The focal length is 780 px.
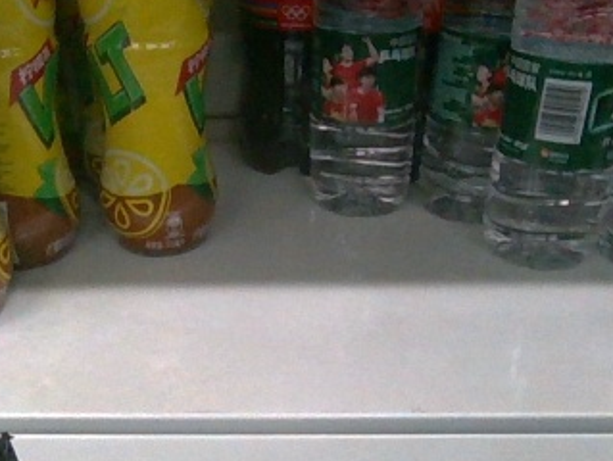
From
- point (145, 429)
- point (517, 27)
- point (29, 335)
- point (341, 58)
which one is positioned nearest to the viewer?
point (145, 429)

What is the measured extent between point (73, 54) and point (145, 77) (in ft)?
0.177

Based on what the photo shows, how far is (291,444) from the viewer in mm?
313

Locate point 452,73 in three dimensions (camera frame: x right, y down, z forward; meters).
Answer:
(0.084, -0.090, 0.461)

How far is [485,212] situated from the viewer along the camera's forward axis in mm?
460

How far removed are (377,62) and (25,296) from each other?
23.4 centimetres

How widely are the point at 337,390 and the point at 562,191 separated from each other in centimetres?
17.1

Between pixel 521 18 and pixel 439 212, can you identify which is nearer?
pixel 521 18

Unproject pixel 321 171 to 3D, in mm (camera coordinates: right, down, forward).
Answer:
(10, -36, 494)

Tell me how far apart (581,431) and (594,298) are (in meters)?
0.103

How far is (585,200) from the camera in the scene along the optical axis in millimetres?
420

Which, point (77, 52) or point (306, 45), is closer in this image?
point (77, 52)

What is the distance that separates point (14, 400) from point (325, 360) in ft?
0.458

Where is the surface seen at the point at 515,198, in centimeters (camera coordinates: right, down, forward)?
(11.3, -1.6, 42.8)

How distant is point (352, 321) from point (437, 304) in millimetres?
49

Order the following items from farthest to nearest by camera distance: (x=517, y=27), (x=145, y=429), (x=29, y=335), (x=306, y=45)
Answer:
(x=306, y=45) → (x=517, y=27) → (x=29, y=335) → (x=145, y=429)

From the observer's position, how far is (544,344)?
1.226 ft

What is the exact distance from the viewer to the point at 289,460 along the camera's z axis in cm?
31.5

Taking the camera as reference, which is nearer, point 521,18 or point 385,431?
point 385,431

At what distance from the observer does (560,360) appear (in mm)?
362

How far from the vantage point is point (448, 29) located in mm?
458

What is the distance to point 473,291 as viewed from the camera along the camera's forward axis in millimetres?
418

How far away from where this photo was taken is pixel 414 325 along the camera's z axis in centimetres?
38.7
